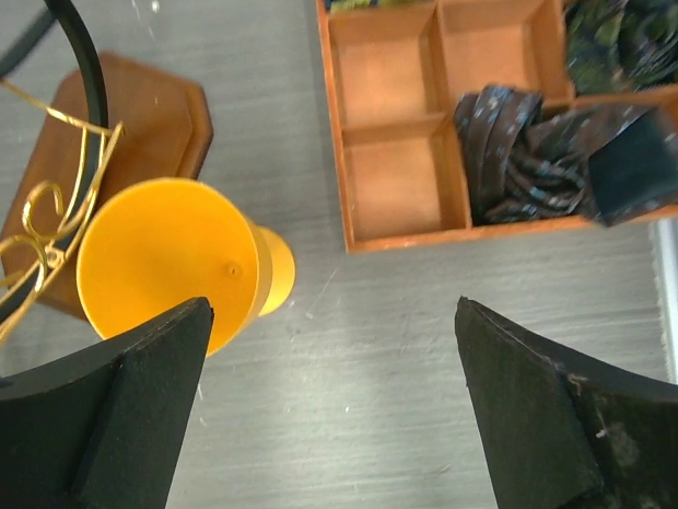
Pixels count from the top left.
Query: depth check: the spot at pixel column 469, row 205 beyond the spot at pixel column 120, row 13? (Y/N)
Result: N
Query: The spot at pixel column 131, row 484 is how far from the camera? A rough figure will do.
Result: I'd estimate 9 centimetres.
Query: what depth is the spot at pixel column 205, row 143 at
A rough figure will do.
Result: Its depth is about 35 centimetres.
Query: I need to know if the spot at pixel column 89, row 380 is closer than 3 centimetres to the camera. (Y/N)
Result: N
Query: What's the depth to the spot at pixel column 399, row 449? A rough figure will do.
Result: It's 34 centimetres away.
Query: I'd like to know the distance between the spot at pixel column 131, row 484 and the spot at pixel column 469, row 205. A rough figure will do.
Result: Estimated: 27 centimetres.
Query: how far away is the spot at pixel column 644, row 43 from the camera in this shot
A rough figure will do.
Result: Roughly 28 centimetres from the viewpoint.
